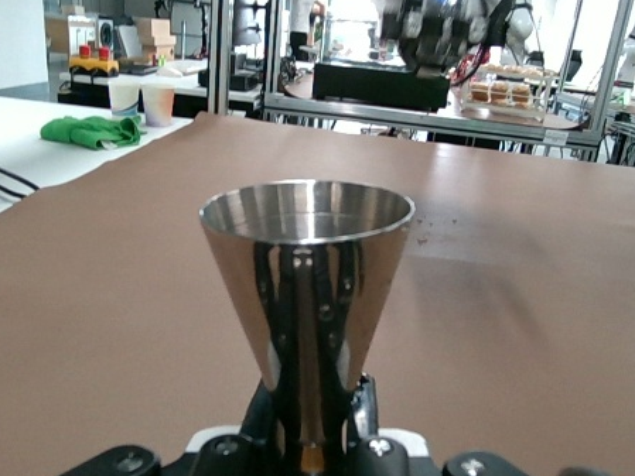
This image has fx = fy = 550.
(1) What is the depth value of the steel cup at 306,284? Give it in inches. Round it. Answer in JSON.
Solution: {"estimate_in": 4}
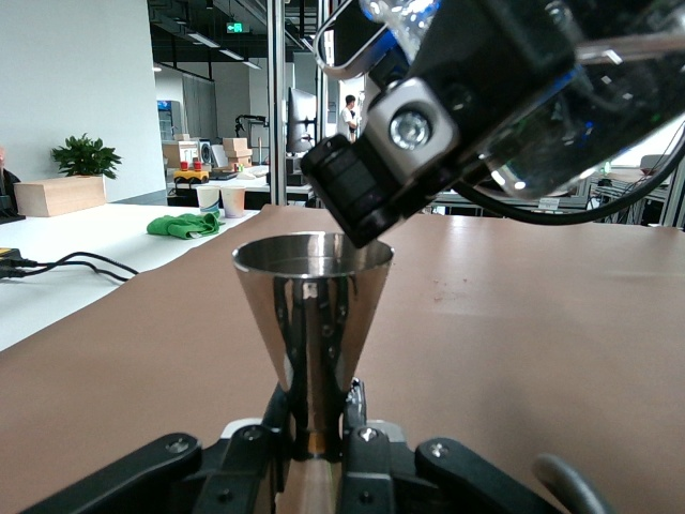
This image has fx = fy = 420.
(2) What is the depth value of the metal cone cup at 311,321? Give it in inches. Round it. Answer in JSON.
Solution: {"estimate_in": 4}
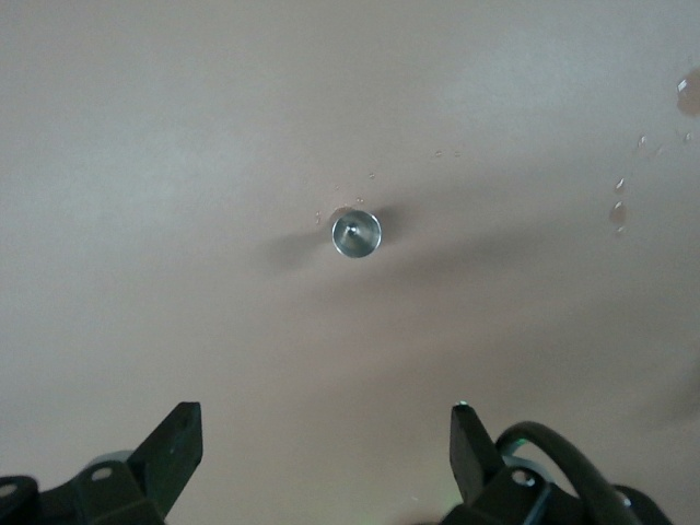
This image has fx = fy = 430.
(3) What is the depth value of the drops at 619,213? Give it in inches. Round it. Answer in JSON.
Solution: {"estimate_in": 22}
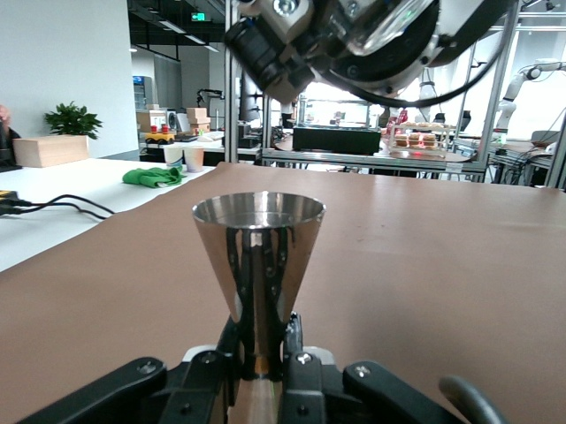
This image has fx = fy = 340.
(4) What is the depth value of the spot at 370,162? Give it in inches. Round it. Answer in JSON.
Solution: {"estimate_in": 72}
